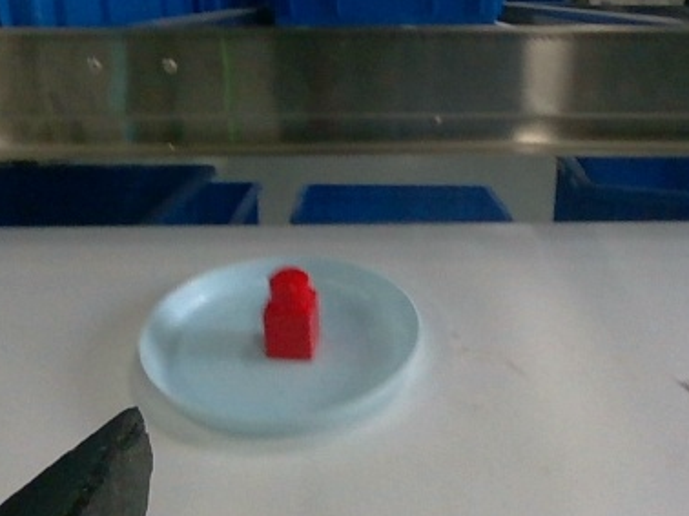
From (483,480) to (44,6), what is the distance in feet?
1.545

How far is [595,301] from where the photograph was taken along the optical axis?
1.723ft

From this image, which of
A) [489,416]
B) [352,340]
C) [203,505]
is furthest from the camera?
[352,340]

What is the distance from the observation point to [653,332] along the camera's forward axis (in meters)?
0.488

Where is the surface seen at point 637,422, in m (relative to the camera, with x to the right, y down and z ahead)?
(0.168, 0.095, 0.409)

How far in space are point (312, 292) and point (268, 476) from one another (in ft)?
0.402

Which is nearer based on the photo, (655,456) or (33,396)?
(655,456)

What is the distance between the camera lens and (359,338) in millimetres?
479

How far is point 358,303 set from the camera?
514mm

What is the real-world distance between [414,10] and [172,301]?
0.643 metres

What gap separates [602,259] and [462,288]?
5.10 inches

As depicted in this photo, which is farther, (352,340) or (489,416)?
(352,340)

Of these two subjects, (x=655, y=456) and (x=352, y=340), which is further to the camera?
(x=352, y=340)

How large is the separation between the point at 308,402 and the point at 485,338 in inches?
5.22

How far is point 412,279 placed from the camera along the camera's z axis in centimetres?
55.3

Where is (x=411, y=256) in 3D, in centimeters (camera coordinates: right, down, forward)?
(5.4, -0.1, 58.7)

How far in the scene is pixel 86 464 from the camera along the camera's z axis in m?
0.085

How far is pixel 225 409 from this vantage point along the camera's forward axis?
41.2 cm

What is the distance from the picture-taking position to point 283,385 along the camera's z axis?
438mm

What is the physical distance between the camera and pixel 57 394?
442 mm

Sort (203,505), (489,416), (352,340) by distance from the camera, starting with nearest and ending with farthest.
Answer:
(203,505)
(489,416)
(352,340)

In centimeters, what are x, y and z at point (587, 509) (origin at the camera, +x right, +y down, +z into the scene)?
(12.1, 12.6, 35.4)

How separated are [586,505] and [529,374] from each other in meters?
0.106
